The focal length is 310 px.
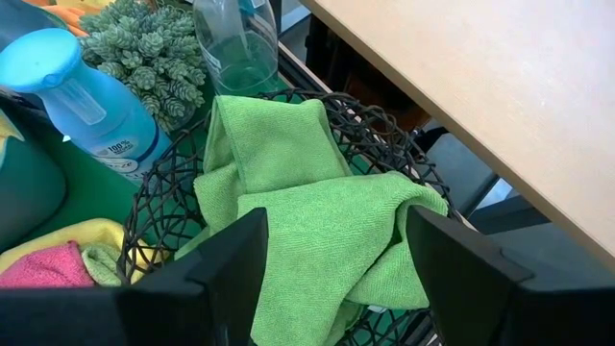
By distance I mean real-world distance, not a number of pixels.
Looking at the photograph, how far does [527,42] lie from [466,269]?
0.566m

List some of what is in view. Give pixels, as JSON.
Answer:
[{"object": "round black wire-mesh basket", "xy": [380, 129]}]

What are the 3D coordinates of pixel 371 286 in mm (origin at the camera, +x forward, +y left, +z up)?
(269, -55, -98)

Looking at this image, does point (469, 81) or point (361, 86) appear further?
point (361, 86)

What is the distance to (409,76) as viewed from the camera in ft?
1.462

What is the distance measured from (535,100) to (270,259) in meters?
0.444

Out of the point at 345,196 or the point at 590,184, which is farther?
the point at 590,184

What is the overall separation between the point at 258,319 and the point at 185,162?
0.540 feet

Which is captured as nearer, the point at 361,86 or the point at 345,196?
the point at 345,196

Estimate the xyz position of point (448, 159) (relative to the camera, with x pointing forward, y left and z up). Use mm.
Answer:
(1365, -616, 58)

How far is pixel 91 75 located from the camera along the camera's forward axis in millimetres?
193

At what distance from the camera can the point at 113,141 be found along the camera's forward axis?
0.761 feet

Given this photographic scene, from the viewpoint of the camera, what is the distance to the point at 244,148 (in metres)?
0.302

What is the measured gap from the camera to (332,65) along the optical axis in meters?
0.883

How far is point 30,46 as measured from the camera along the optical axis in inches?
6.96

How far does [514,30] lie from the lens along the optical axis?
494 mm

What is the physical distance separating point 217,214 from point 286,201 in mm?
73

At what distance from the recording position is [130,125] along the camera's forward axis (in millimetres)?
236
